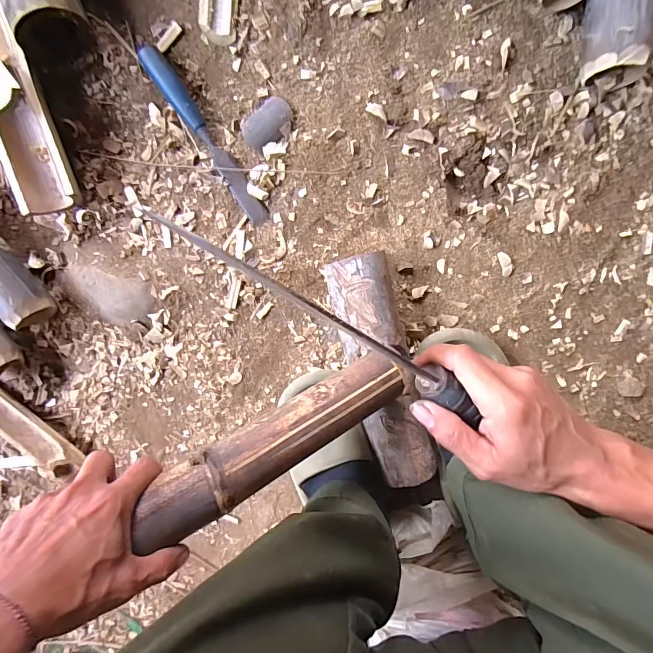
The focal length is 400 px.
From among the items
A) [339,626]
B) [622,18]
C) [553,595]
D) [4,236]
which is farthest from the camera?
[4,236]

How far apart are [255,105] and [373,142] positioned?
14.6 cm

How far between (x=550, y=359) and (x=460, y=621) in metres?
0.327

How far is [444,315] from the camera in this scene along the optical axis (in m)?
0.481

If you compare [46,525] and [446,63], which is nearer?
[46,525]

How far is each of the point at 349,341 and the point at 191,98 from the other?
339mm

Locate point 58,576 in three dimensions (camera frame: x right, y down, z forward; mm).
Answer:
(-160, 150, 236)

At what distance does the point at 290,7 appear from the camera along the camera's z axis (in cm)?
44.3

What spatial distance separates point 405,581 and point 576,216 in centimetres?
47.9

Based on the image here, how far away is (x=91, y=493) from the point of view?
282 mm

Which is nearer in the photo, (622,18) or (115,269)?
(622,18)

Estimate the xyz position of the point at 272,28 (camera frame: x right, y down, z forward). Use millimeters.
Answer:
(-61, -338, 449)

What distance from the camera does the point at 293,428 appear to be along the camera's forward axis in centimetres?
34.9

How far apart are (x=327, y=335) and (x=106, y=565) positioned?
317 mm

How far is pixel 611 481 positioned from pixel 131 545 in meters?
0.327

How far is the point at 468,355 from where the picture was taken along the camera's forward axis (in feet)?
0.853

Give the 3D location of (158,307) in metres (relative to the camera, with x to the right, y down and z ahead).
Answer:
(-0.210, -0.023, 0.495)

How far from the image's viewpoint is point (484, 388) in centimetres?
25.3

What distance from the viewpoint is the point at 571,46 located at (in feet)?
1.411

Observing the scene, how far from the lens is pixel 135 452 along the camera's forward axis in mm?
535

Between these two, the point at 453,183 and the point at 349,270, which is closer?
the point at 349,270

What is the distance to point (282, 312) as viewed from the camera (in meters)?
0.498

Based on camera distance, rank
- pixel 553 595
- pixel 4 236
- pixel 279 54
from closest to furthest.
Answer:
pixel 553 595
pixel 279 54
pixel 4 236
